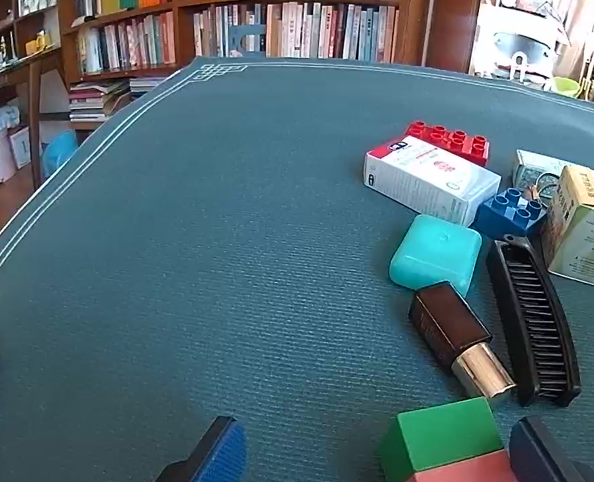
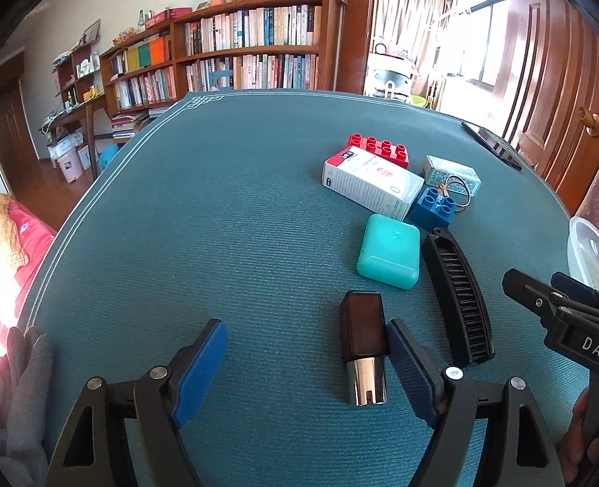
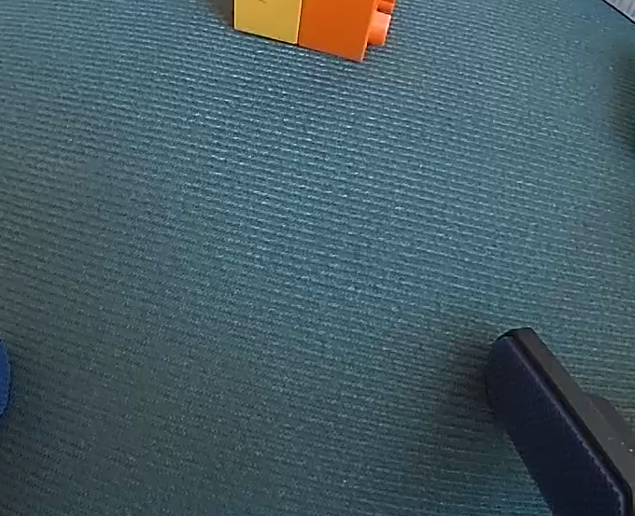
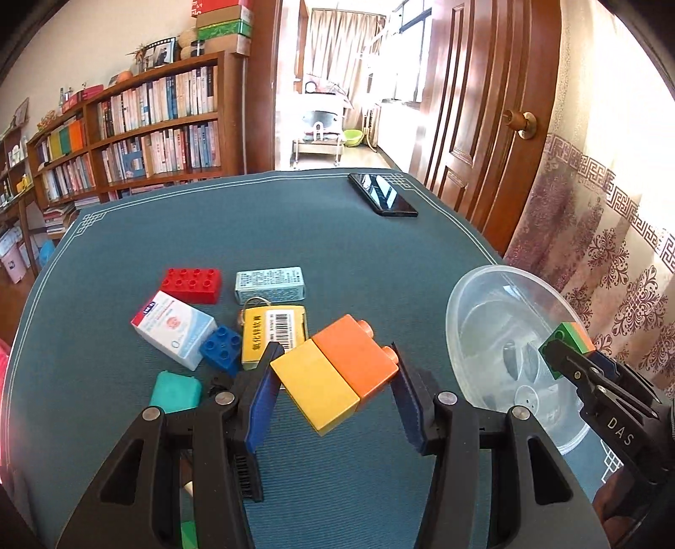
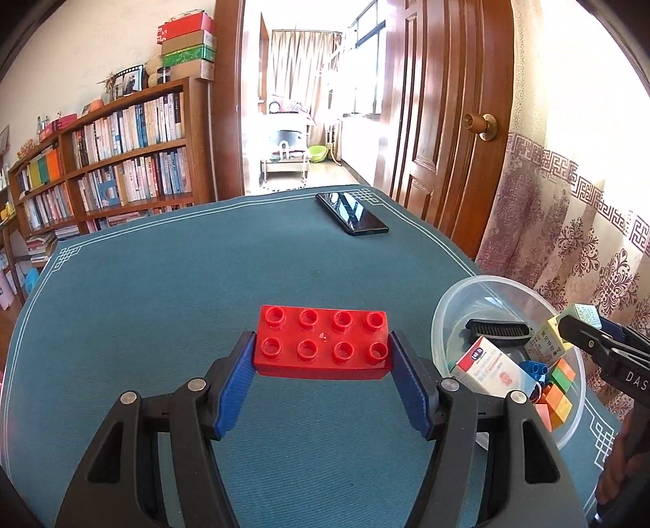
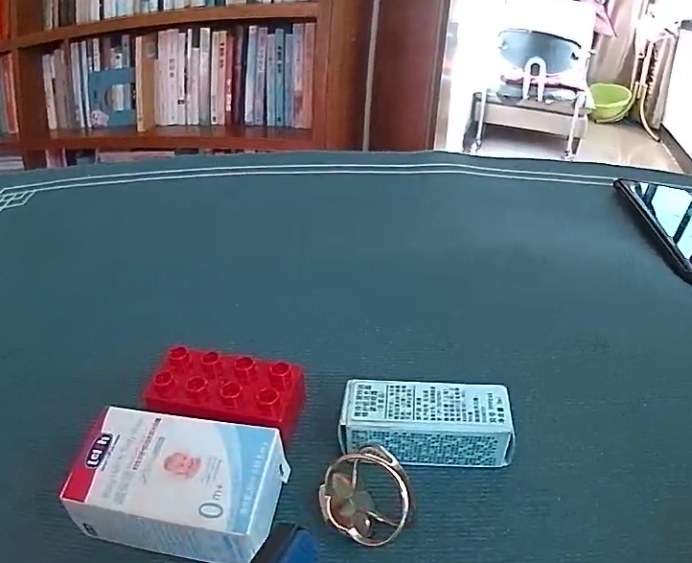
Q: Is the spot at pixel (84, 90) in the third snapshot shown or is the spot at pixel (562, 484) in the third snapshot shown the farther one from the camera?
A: the spot at pixel (84, 90) in the third snapshot shown
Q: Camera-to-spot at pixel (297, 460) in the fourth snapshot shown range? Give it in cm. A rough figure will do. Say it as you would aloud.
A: fifteen centimetres
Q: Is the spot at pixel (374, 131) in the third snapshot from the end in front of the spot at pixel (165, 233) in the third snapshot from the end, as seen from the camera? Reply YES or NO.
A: NO
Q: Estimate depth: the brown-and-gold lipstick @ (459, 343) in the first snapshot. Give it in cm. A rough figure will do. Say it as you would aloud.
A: fifteen centimetres
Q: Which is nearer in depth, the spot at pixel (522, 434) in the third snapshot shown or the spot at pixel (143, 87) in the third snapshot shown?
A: the spot at pixel (522, 434) in the third snapshot shown
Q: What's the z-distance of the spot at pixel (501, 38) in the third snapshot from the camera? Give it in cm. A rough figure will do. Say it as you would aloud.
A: sixteen centimetres
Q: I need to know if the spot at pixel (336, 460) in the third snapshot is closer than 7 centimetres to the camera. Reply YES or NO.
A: NO
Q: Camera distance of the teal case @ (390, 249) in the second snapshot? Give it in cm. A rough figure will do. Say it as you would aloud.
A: fourteen centimetres
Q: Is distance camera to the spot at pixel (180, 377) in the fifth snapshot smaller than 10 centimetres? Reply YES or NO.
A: NO
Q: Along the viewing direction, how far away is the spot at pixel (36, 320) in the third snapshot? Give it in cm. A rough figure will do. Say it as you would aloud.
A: eleven centimetres
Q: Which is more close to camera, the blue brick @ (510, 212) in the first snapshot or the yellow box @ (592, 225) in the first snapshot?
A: the yellow box
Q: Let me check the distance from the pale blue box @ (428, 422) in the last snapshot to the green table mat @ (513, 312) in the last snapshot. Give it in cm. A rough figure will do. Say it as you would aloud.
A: twelve centimetres
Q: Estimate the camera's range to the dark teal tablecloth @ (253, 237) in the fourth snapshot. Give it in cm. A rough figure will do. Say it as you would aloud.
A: thirty-two centimetres
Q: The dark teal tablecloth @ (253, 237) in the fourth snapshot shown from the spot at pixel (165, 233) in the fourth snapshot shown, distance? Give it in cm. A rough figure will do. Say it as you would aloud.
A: fourteen centimetres
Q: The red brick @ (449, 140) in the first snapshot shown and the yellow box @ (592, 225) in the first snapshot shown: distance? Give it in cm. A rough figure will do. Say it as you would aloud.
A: fourteen centimetres
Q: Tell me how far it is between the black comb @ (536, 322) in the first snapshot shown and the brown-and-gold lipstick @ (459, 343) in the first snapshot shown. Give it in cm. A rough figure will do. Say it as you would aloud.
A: five centimetres
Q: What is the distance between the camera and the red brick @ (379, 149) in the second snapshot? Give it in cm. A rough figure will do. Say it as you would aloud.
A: twenty-three centimetres
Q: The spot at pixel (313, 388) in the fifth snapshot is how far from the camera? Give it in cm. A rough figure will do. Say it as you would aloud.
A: nineteen centimetres
